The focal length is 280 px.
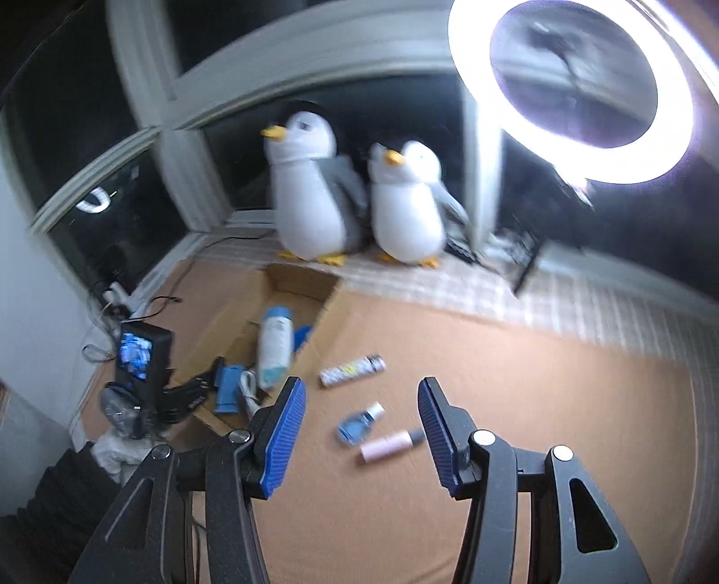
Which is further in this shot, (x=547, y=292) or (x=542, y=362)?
(x=547, y=292)

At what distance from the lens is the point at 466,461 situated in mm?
69

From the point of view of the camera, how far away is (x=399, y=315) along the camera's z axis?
406 millimetres

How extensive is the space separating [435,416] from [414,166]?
0.353m

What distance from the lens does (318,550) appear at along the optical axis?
216 mm

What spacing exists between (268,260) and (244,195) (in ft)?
0.897

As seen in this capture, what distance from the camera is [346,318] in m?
0.413

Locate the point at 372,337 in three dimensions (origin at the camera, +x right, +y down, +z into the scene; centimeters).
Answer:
(1.7, 3.4, 38.8)

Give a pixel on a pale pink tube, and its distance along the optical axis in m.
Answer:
(389,445), 0.271 m

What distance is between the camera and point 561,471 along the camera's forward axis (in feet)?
0.179

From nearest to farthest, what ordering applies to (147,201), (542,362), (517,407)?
(517,407), (542,362), (147,201)

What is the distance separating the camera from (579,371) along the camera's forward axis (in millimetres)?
288

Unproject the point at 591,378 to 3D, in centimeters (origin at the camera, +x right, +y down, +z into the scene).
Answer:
(31.6, 8.9, 27.6)

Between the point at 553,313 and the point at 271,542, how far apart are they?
0.496 meters

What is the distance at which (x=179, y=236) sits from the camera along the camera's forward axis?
67.8 centimetres

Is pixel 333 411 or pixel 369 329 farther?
pixel 369 329

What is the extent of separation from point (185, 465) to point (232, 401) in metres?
0.312

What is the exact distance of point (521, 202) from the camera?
38.7 centimetres
